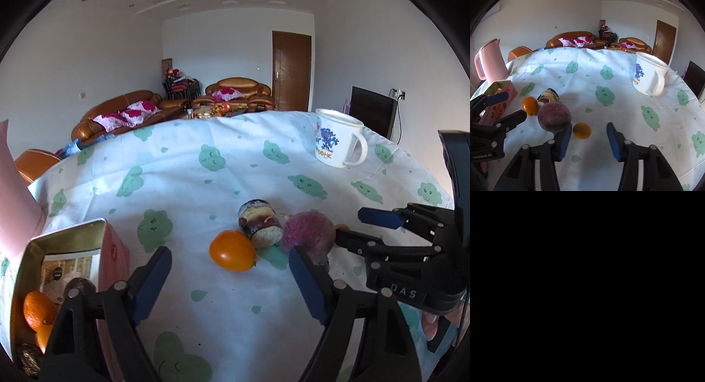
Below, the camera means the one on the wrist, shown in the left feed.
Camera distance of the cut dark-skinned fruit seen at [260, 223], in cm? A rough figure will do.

Approx. 16 cm

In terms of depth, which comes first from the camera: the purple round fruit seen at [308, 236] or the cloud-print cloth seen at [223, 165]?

The purple round fruit

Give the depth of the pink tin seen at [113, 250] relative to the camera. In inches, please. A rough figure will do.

Approx. 5 in

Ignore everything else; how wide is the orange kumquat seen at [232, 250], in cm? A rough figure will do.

Approx. 4 cm

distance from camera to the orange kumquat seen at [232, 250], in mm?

Approx. 140 mm

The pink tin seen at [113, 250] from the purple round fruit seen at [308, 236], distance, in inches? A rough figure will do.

Approx. 7 in

